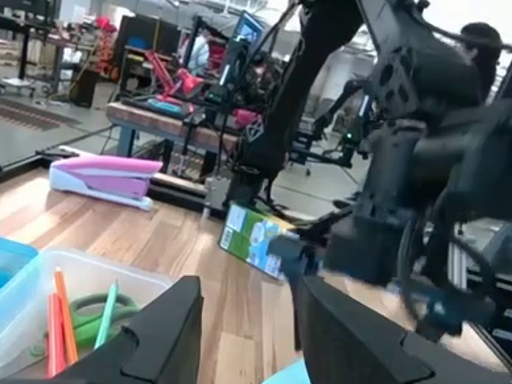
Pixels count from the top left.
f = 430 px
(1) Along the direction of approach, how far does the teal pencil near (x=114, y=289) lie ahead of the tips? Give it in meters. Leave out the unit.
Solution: 0.270
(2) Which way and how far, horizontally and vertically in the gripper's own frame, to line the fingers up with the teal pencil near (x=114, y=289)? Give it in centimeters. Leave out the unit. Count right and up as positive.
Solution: [-11.1, -14.7]
